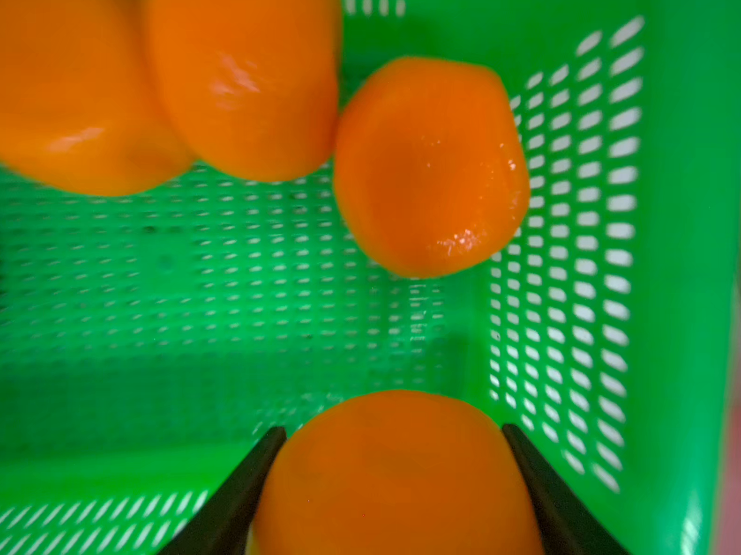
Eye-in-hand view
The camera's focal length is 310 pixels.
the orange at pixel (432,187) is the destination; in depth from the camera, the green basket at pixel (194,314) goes closer
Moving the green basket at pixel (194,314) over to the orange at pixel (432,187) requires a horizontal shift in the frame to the right.
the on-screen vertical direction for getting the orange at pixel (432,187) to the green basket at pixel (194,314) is down
